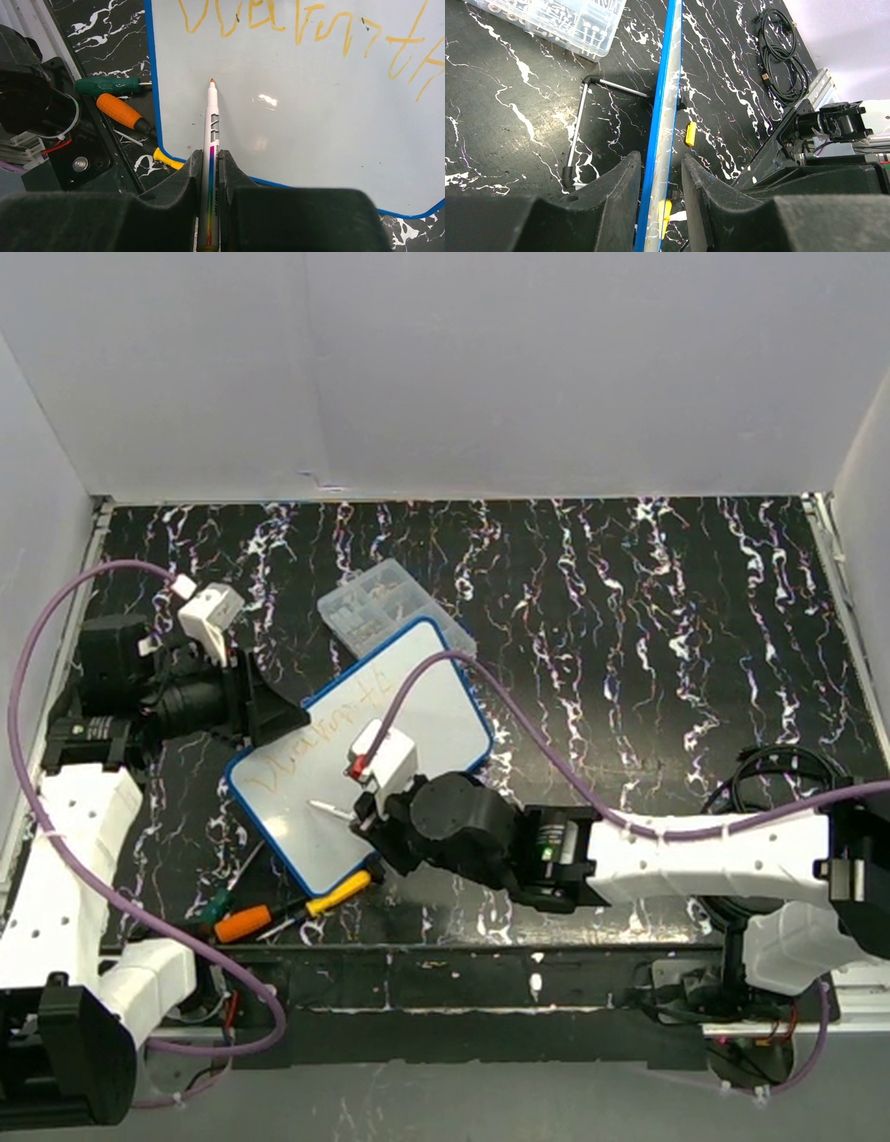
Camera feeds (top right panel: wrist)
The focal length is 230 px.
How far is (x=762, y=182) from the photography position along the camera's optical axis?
9.57 inches

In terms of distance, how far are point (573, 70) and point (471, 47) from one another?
0.115m

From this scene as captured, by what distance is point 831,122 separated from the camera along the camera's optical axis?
0.496 meters

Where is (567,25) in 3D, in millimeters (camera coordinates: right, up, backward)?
(-130, 140, -306)

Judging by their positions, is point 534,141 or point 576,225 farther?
point 534,141

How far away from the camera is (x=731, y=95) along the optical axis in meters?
0.482

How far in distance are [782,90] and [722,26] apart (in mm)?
235

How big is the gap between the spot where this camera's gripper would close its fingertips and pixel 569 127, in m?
0.199

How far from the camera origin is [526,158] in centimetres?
27.3

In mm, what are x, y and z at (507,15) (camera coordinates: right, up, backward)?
(-194, 140, -278)

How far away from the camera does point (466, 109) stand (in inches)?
9.87

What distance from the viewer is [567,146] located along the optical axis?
0.299 meters

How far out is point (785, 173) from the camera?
0.239 m

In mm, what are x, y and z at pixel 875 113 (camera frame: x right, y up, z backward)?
(396, 28, -419)

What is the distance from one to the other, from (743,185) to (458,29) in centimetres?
50.1

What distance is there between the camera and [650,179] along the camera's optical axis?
0.470 feet

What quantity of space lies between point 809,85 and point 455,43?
0.774 metres

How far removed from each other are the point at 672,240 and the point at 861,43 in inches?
29.02

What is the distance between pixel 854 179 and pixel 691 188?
0.155 m

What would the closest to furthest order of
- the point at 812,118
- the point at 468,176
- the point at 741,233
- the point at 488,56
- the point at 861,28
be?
1. the point at 741,233
2. the point at 468,176
3. the point at 488,56
4. the point at 812,118
5. the point at 861,28

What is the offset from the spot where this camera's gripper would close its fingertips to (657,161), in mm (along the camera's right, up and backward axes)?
(-2, -5, -8)

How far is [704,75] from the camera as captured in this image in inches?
17.70

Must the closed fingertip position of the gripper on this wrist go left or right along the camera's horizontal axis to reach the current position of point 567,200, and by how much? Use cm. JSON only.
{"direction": "left", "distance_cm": 2.7}

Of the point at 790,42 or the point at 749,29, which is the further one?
the point at 790,42

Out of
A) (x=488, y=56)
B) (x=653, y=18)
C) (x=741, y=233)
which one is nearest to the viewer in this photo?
(x=741, y=233)

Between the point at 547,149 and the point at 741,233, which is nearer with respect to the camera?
the point at 741,233

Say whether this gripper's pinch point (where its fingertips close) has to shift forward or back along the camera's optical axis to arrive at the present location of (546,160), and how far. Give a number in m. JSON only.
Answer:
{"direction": "forward", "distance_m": 0.134}
